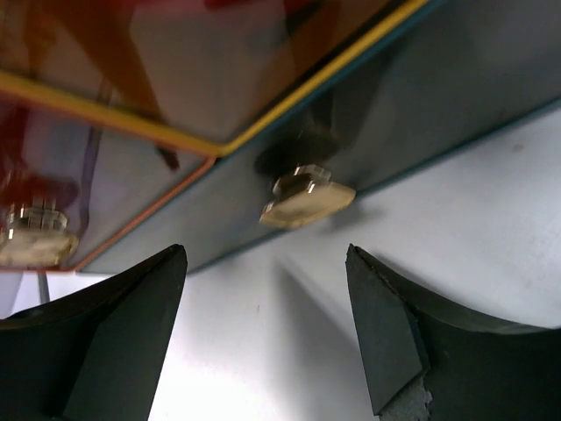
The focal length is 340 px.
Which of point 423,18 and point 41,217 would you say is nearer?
point 423,18

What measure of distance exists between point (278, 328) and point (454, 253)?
107mm

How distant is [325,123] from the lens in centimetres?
11.1

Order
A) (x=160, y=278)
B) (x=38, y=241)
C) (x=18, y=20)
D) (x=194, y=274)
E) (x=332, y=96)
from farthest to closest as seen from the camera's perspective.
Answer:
(x=194, y=274) > (x=38, y=241) > (x=160, y=278) > (x=332, y=96) > (x=18, y=20)

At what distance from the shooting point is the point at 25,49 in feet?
0.231

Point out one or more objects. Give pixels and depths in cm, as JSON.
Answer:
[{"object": "brass knob", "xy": [307, 196], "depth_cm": 13.3}]

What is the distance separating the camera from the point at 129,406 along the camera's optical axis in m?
0.095

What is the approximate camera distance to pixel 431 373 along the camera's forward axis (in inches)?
2.74

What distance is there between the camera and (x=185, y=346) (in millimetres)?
264

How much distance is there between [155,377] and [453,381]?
0.314ft

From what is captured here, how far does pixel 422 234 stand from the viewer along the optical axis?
5.84 inches

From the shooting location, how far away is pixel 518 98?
116mm

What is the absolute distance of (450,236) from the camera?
140mm

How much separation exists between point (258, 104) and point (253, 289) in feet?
0.475

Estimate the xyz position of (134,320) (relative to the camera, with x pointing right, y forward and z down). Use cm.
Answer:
(-4.2, 9.8, 3.0)

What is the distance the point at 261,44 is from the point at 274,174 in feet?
0.210

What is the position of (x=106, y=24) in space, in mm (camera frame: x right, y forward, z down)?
(-35, 69, -39)

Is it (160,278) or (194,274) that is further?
(194,274)
